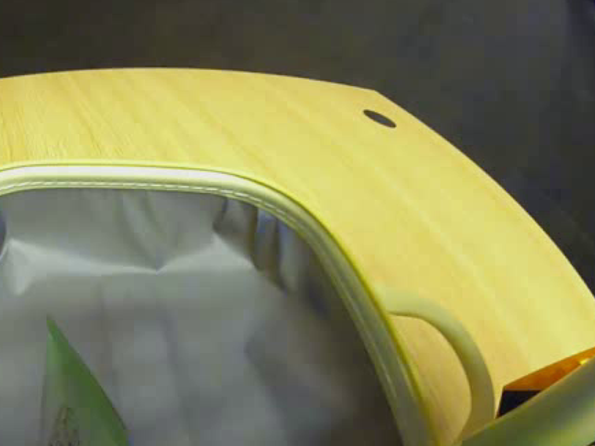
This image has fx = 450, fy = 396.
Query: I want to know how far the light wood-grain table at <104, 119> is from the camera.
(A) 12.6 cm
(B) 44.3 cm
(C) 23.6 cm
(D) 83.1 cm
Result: B
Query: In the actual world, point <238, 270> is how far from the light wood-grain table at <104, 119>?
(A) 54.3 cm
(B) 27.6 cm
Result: B
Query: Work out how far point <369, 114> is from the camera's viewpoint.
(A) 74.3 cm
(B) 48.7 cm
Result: A
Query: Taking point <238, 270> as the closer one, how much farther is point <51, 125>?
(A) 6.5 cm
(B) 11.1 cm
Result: B
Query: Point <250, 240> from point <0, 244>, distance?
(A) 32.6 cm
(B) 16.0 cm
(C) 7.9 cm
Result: B
